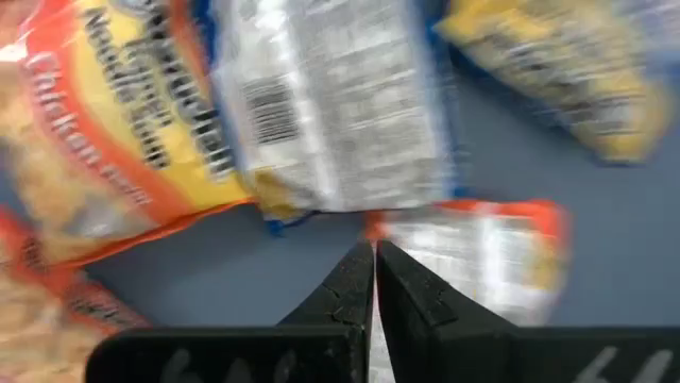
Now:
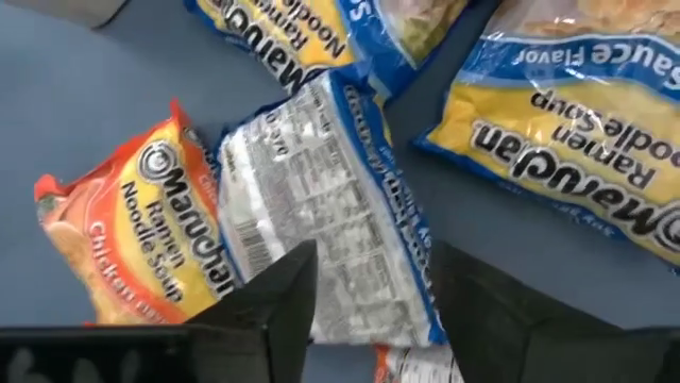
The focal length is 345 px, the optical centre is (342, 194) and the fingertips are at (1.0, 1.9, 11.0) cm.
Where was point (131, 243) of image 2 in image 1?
[99, 88]
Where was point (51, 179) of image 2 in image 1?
out of view
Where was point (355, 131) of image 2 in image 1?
out of view
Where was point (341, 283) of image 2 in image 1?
[366, 144]
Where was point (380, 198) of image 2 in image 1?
[428, 58]
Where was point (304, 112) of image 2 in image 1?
out of view
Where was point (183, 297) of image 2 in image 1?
[169, 163]
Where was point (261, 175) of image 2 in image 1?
[299, 20]
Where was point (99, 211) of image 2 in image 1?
[45, 40]
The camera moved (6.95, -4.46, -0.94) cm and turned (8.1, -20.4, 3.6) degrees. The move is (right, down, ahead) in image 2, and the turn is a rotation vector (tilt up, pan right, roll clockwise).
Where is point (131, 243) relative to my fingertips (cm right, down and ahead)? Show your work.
Same point in image 1: (99, 88)
Lens distortion: small
With the camera's turn undone = (99, 88) rotated by (-8.1, 20.4, -3.6) degrees = (252, 161)
Disparity in x = 252 − 131 = 121 px
Pixels from centre = 252 − 342 = -90 px
Depth = (focal length × move right − pixels from centre × move ahead) / disparity = (345 × 6.95 − (-90) × (-0.94)) / 121 = (2397.75 − 84.6) / 121 = 2313.15 / 121 = 19.1 cm
Right of the camera ≈ -11.8 cm
Down from the camera ≈ 2.7 cm
From the fingertips = (right, down, depth) − fingertips = (-11.8, 2.7, 19.1) − (1.0, 1.9, 11.0) = (-12.8, 0.8, 8.1) cm
If I closed now, would that point be between the fingertips? no
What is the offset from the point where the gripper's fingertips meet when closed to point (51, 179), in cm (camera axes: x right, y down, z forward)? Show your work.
Same point in image 1: out of view, so can't triangulate
Estimated depth ≈ 22.0 cm
Right of the camera ≈ -18.8 cm
Down from the camera ≈ -1.0 cm
From the fingertips = (right, down, depth) − fingertips = (-18.8, -1.0, 22.0) − (1.0, 1.9, 11.0) = (-19.8, -2.9, 11.0) cm
If I closed now, would that point be between the fingertips? no
